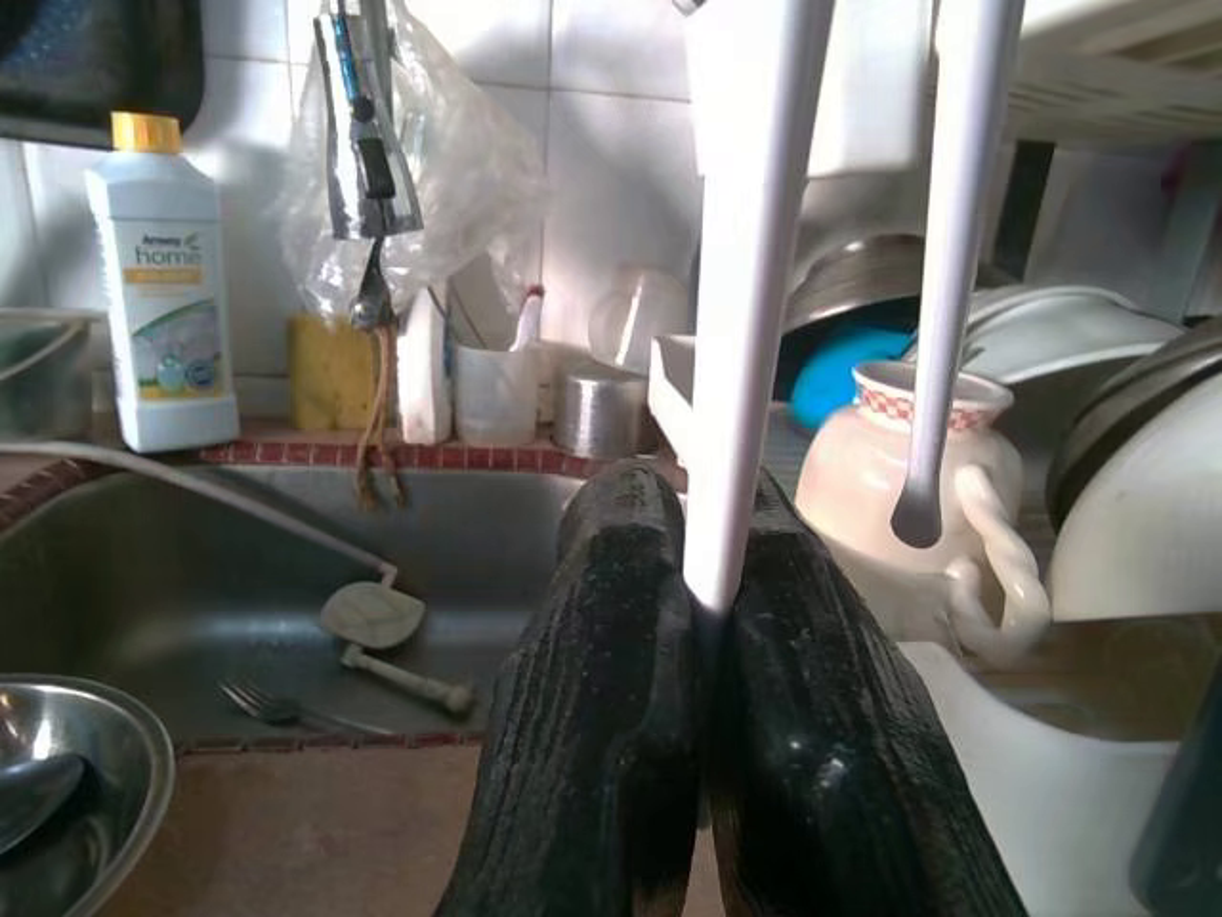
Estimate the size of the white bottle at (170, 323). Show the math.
True size ≈ 22.9 cm
Edge pixels: (141, 115), (188, 446)
Apparent size = sqrt((188 - 141)^2 + (446 - 115)^2) = 334 px
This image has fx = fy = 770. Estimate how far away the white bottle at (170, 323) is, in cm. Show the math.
Distance = focal length * true size / apparent size = 770 * 22.9 / 334 = 52.8 cm
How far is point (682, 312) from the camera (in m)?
0.633
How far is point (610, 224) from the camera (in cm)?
66.1
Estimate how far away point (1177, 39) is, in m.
0.269
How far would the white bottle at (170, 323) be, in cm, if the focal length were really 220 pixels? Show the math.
Distance = focal length * true size / apparent size = 220 * 22.9 / 334 = 15.1 cm
